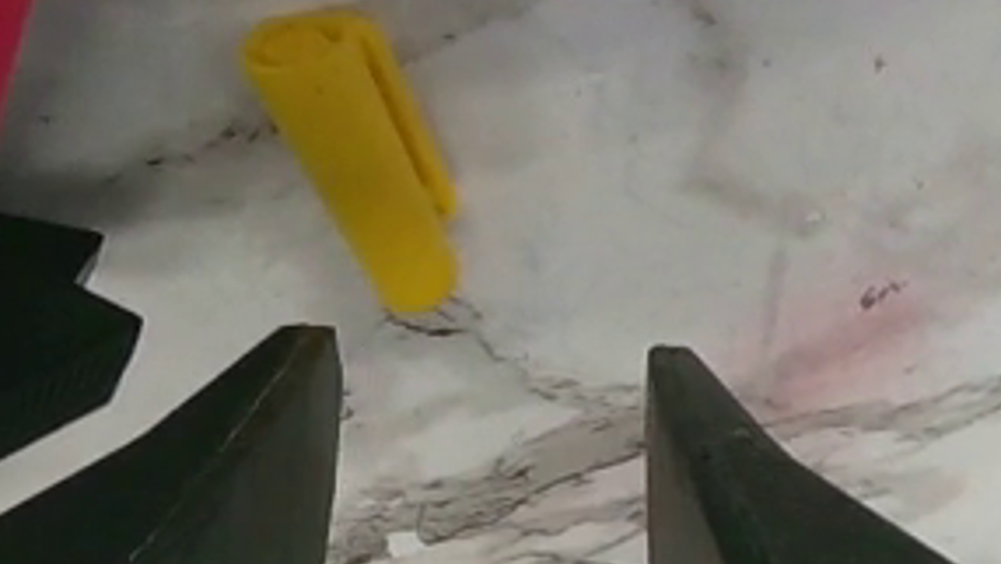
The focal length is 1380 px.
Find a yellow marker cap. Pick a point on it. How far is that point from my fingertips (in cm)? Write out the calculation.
Where the fingertips would meet: at (475, 375), depth ≈ 14.9 cm
Yellow marker cap: at (327, 71), depth ≈ 14.6 cm
Forward = object depth − fingertip depth = 14.6 − 14.9 = -0.3 cm
Right of the fingertips ≈ -1.6 cm
Down from the fingertips ≈ -3.3 cm
Total distance = √(forward² + right² + down²) = √((-0.3)² + (-1.6)² + (-3.3)²) = 3.7 cm
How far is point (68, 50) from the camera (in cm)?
14.5
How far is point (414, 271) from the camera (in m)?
0.17
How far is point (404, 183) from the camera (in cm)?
15.8
